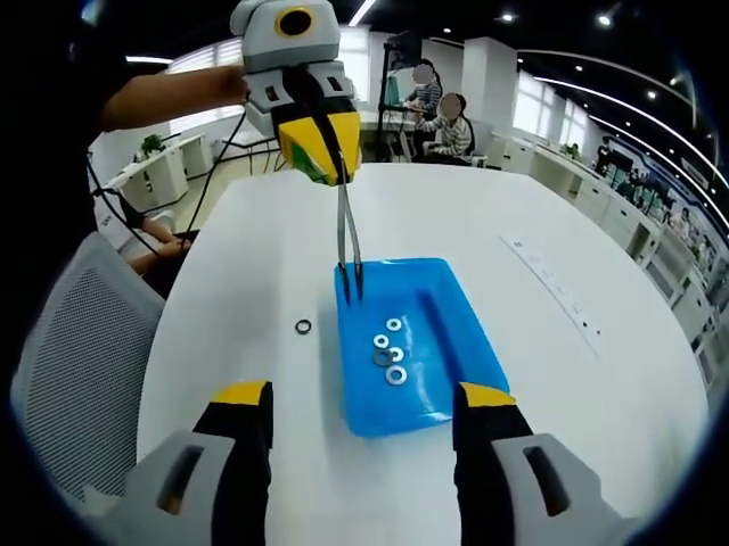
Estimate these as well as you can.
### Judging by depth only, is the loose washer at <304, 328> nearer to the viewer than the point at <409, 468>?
nope

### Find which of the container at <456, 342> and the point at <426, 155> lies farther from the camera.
the point at <426, 155>

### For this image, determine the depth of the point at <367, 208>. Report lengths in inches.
18.1 inches

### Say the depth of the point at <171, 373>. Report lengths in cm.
18.6 centimeters

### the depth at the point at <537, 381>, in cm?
19.7 centimeters

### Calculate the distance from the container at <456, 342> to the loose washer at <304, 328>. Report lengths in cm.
15.9 centimeters

